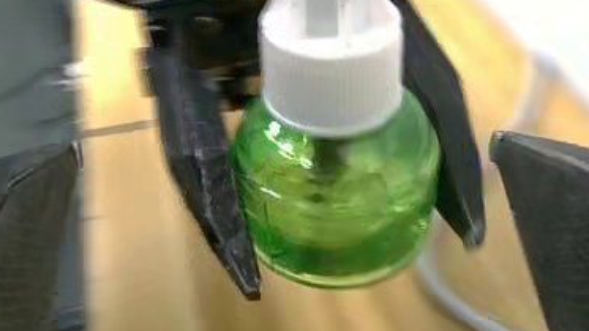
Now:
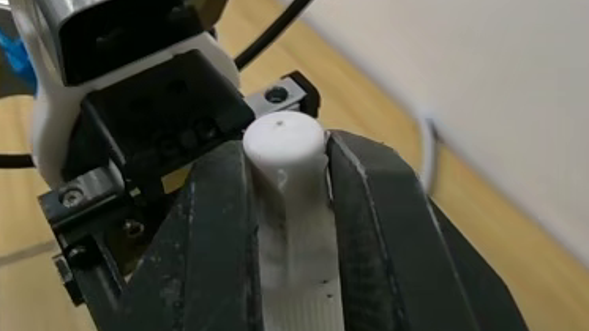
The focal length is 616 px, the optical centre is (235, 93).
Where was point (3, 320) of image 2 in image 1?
[94, 182]
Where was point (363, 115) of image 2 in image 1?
[470, 43]
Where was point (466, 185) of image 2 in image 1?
[572, 121]
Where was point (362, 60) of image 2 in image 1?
out of view
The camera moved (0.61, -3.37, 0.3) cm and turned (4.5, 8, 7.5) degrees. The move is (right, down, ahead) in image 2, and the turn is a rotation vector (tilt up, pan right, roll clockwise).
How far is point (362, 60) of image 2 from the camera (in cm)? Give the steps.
In image 1: out of view, so can't triangulate
Estimated depth ≈ 48.4 cm
